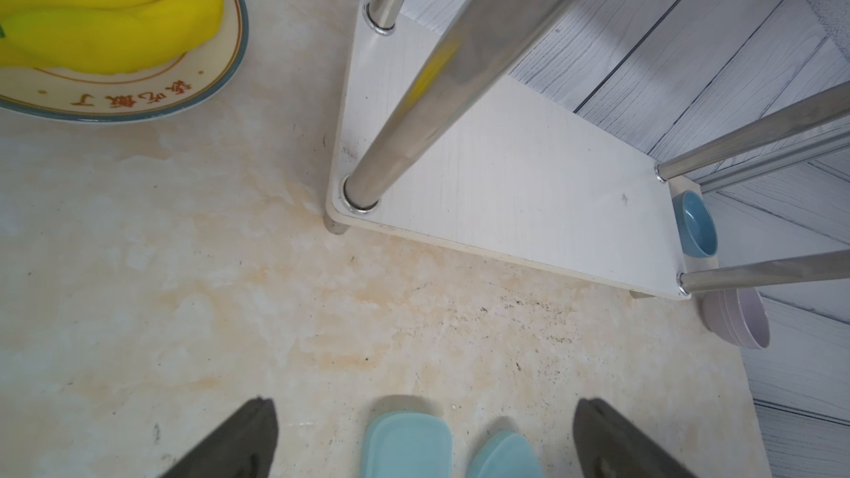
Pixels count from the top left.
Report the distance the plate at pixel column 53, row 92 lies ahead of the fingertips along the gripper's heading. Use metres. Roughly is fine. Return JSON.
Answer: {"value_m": 0.15}
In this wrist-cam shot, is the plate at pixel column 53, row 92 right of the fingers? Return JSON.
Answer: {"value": false}
